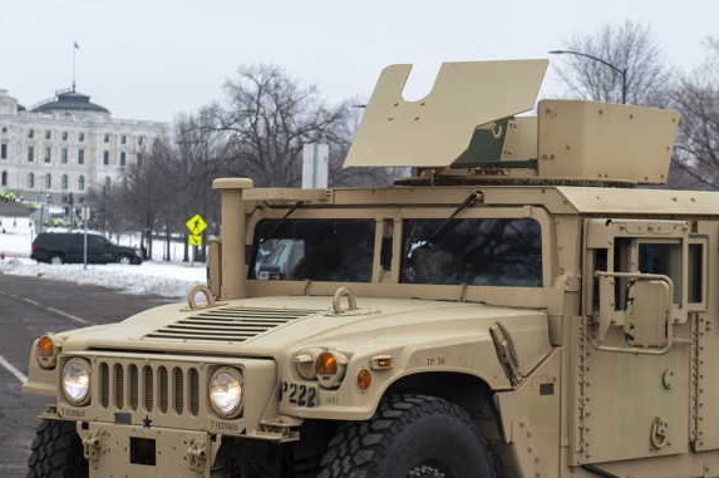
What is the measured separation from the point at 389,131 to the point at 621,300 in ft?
6.24

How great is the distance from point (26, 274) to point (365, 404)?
5744cm

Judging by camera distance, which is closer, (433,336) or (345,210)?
(433,336)

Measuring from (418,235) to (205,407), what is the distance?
1951 mm

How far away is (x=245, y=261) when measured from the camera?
923 cm

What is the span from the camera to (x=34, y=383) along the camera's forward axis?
8.04m

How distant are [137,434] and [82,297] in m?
34.0

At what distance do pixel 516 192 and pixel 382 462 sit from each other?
1931mm

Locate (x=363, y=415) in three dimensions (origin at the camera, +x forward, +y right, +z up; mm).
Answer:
(6826, 16, -765)

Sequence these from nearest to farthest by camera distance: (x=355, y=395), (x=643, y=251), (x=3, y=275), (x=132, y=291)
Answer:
(x=355, y=395), (x=643, y=251), (x=132, y=291), (x=3, y=275)

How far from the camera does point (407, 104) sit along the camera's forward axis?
925 centimetres

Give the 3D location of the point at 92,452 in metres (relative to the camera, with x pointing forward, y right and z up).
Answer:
(7.49, -1.27, -1.01)

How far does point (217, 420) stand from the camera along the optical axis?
7.04m

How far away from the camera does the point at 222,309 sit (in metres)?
8.22

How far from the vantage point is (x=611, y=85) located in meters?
58.3

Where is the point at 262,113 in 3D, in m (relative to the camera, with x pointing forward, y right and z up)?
(65.13, -3.98, 5.16)

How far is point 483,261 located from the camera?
27.3ft

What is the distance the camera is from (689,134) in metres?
40.1

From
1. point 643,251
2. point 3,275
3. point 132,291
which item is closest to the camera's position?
point 643,251

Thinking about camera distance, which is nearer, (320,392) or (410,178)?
(320,392)

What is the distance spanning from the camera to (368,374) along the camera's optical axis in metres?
6.91

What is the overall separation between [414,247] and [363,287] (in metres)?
0.36

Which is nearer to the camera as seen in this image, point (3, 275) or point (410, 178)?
point (410, 178)
